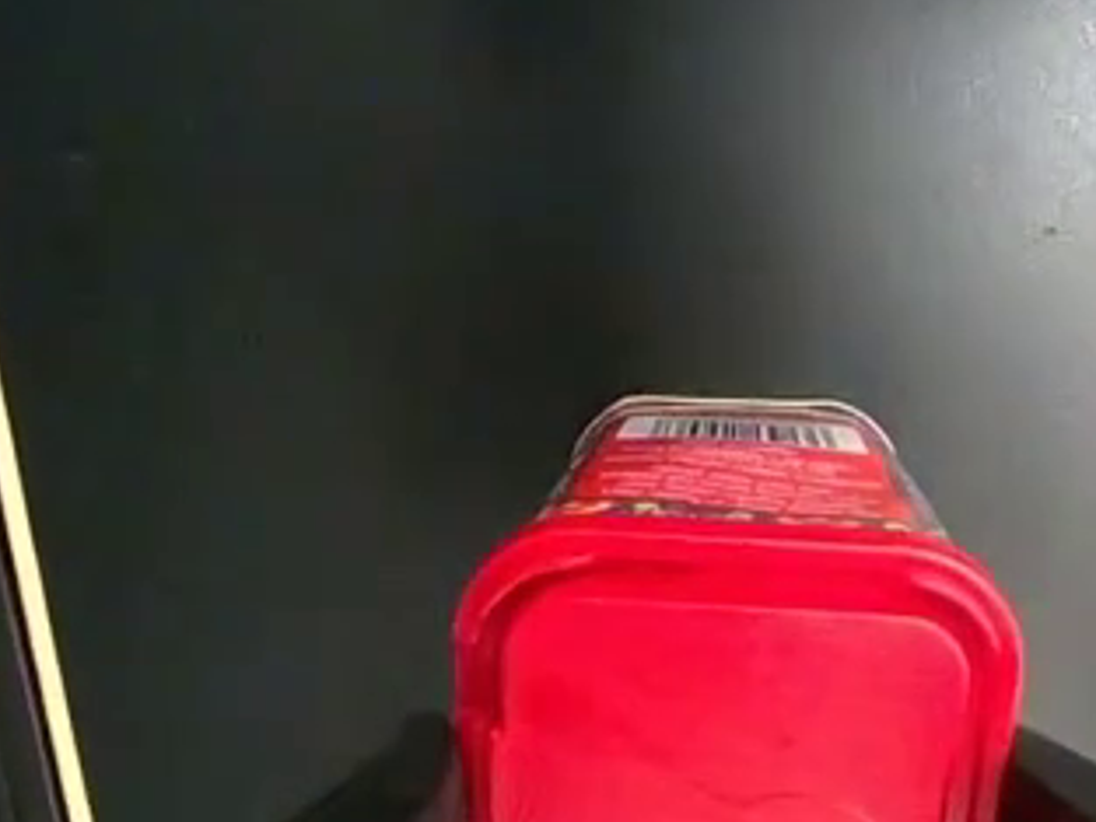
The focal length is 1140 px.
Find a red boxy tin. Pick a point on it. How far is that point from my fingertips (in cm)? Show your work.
Where the fingertips would meet: at (722, 765), depth ≈ 10.9 cm
Red boxy tin: at (737, 652), depth ≈ 9.3 cm
Ahead = object depth - fingertip depth = 9.3 - 10.9 = -1.6 cm
Right of the fingertips ≈ 0.0 cm
Down from the fingertips ≈ -1.2 cm
Distance = √(ahead² + right² + down²) = √((-1.6)² + 0.0² + (-1.2)²) = 2.0 cm
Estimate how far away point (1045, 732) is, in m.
0.18
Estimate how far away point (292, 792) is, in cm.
19.8
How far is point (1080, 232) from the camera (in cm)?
16.2
